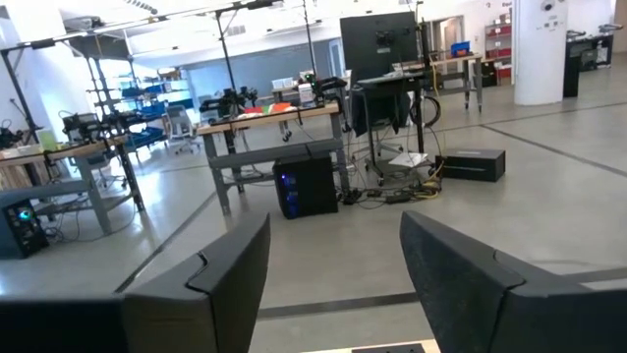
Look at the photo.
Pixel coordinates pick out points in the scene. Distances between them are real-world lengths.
How far would I have to move to get from the point at (233, 212) to the point at (55, 67) in a straight line?
About 3.09 m.
Can you tell how far the point at (233, 212) is from the camera?
About 2.96 m.
Depth of the point at (195, 198) from the viewer?
About 3.55 m.
